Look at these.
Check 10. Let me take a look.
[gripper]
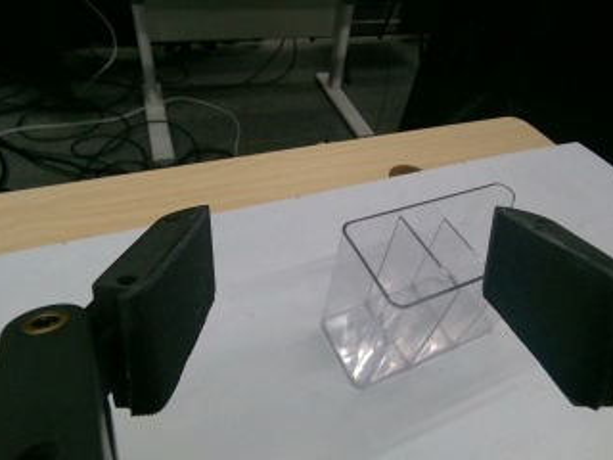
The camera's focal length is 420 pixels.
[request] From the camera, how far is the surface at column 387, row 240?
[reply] 25.8 centimetres
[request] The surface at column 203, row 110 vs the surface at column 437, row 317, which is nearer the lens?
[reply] the surface at column 437, row 317
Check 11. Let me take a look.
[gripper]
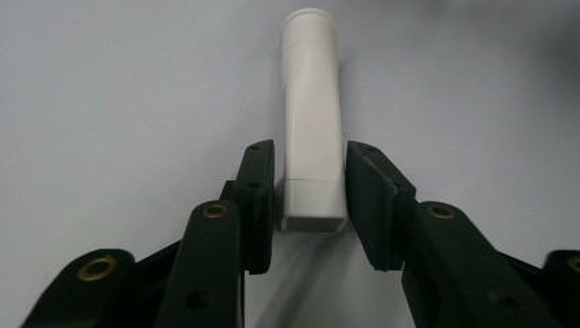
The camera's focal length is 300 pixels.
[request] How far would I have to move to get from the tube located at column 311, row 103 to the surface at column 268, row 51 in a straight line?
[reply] 6.6 centimetres
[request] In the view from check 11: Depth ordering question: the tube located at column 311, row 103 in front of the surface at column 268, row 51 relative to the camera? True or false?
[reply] true
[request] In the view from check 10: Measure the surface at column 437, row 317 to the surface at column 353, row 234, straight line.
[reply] 6.6 centimetres
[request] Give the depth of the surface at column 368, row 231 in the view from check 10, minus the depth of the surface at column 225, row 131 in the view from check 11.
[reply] 11.8 centimetres
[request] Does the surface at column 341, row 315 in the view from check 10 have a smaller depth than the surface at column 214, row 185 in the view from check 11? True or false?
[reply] false
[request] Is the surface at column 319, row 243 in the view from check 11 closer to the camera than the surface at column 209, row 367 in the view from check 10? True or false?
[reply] true
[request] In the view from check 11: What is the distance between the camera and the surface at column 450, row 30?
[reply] 16.5 centimetres
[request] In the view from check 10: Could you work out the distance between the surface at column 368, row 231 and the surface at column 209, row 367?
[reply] 13.8 centimetres
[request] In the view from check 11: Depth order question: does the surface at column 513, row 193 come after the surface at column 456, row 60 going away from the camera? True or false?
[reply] false
